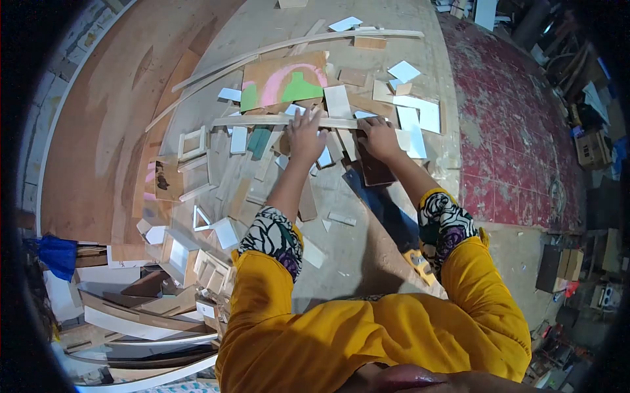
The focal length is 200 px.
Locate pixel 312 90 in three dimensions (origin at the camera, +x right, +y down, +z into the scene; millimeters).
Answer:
(-42, -361, 576)

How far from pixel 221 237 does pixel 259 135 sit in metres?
0.327

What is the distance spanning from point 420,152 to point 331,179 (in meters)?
0.274

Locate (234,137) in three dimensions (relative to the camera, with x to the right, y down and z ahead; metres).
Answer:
(-0.283, -0.205, 0.557)

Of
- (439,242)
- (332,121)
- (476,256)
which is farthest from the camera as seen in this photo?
(332,121)

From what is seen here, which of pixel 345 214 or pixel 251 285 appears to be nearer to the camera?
pixel 251 285

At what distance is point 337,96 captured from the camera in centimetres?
54.6

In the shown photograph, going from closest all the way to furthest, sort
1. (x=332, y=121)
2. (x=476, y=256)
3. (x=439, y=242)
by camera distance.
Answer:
1. (x=476, y=256)
2. (x=439, y=242)
3. (x=332, y=121)

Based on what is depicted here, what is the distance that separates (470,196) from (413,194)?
106.1cm

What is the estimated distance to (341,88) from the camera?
0.549 m

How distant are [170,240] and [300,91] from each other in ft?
2.242

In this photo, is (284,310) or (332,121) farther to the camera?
(332,121)

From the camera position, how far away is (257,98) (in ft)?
1.886

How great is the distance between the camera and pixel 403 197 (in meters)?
0.540

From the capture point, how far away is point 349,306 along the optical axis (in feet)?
1.093

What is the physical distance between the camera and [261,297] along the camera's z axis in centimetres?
25.0

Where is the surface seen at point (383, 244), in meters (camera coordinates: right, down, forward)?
(0.160, 0.115, 0.540)

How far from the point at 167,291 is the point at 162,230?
0.955 metres

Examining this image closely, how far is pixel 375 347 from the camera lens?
19.8 cm

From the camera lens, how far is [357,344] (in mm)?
209

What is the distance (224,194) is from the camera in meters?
0.578

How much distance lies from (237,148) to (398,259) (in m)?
0.576

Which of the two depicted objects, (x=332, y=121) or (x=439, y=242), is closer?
(x=439, y=242)
